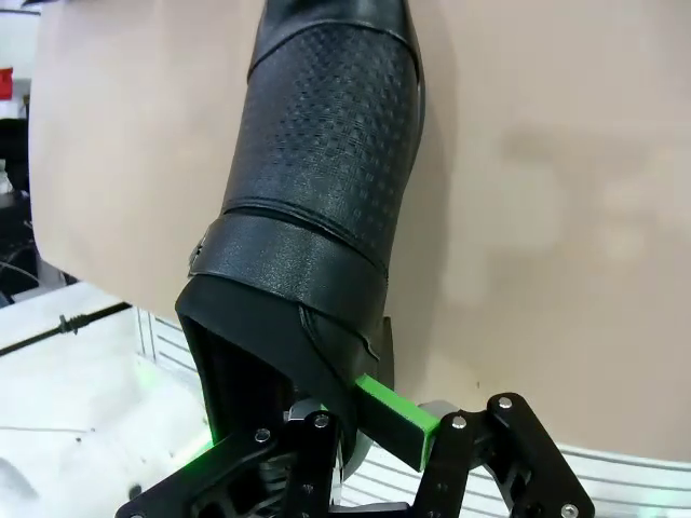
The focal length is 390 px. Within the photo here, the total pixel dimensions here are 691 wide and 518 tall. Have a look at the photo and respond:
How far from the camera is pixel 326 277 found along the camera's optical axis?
0.111 meters

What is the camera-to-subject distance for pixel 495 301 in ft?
0.654

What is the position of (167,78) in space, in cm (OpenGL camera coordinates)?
(-13.9, 14.8, -26.1)

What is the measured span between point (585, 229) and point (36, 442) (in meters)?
0.773

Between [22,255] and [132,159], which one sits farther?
[22,255]

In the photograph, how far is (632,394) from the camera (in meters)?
0.173

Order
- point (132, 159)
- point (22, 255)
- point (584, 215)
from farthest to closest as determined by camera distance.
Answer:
point (22, 255) > point (132, 159) > point (584, 215)

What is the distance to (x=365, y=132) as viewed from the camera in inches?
5.28

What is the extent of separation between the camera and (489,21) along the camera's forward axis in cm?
16.3

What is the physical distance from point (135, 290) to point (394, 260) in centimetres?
26.1

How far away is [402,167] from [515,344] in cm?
12.1

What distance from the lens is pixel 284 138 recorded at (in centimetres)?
13.2

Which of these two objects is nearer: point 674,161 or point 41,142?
point 674,161

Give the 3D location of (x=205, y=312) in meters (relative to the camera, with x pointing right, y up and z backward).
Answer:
(-0.039, -0.013, -0.106)

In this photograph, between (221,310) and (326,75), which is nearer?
(221,310)

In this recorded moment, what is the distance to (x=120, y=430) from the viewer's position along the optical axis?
44.6 cm

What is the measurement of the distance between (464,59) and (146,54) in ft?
0.844

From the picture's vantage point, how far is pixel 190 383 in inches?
22.03

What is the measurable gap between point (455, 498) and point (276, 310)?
0.066 metres

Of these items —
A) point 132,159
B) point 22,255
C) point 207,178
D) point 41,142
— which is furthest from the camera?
point 22,255

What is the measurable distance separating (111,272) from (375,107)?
1.112 ft

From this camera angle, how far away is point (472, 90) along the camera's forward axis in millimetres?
177

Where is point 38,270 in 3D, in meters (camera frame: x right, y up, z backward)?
(-2.224, -0.025, -2.221)
